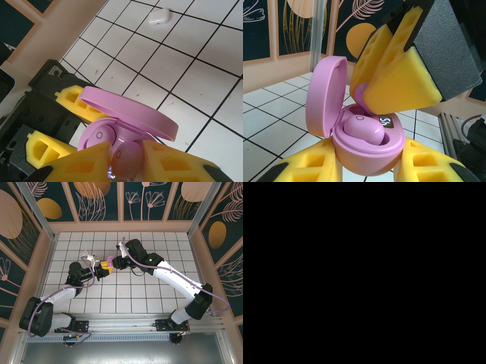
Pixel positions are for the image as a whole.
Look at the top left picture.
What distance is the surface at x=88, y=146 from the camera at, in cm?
Looking through the camera, the surface at x=88, y=146 is about 10 cm away.
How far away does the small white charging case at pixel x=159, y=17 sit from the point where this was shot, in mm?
From the viewpoint of this photo, the small white charging case at pixel x=159, y=17 is 437 mm away.
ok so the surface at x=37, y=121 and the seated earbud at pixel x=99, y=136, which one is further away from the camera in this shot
When the surface at x=37, y=121 and the seated earbud at pixel x=99, y=136 are compared by camera distance, the farther is the surface at x=37, y=121.
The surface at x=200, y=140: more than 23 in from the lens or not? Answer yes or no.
No
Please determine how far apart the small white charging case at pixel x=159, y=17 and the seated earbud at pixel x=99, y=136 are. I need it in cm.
The estimated distance from the seated earbud at pixel x=99, y=136 to the small white charging case at pixel x=159, y=17 is 42 cm.
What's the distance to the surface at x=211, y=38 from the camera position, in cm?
The camera sees the surface at x=211, y=38 at a depth of 37 cm.
